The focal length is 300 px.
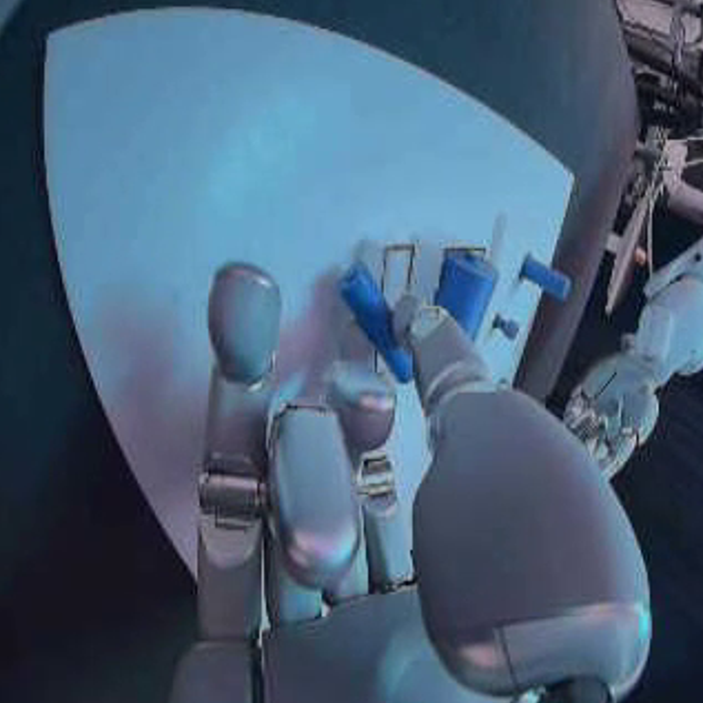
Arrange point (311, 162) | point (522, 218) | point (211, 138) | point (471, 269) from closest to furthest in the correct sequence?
point (211, 138), point (311, 162), point (471, 269), point (522, 218)

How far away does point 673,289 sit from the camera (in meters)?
0.22

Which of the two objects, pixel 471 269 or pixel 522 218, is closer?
pixel 471 269

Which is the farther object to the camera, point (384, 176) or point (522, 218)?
point (522, 218)

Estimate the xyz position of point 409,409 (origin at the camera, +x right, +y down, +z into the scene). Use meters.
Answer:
(0.044, 0.035, 0.223)

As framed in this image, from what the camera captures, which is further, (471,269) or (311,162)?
(471,269)

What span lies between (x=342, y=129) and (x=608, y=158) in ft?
1.63

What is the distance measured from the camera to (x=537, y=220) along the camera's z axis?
0.24m

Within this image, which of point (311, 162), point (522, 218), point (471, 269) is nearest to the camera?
point (311, 162)

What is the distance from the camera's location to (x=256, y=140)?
9.1 centimetres

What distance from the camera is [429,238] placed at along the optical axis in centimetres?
16.0

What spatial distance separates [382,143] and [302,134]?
0.04 metres

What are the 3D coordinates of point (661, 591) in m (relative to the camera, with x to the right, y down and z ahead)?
(0.937, 0.563, 0.438)

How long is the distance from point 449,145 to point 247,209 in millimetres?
109

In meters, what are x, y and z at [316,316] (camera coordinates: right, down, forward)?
(-0.016, -0.013, 0.132)

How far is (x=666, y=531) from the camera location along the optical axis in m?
0.57

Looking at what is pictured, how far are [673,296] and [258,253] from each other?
1.390 feet

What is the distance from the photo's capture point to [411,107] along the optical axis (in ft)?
0.40

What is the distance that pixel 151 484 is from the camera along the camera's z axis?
3.99 inches

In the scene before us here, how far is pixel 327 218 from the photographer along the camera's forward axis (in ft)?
0.39

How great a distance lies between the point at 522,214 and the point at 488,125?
8.9 cm

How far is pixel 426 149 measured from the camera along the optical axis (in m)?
0.14

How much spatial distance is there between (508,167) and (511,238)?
53 millimetres
